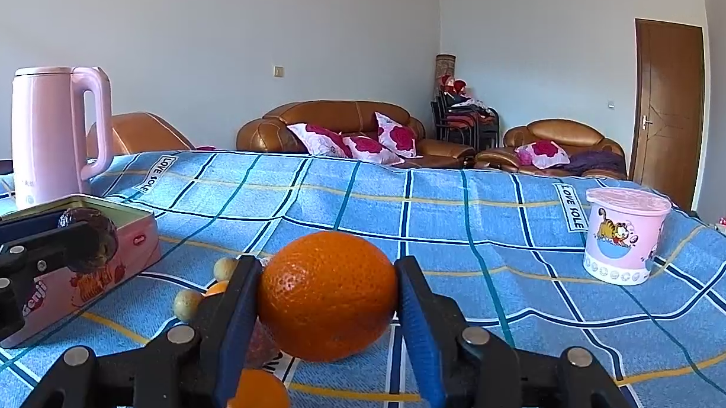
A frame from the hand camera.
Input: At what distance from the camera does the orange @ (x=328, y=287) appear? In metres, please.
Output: 0.099m.
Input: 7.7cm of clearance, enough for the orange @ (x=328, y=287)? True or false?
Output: True.
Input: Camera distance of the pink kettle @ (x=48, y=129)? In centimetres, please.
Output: 42.0cm.
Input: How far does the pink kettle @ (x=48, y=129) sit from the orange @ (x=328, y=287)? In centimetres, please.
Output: 52.6cm.
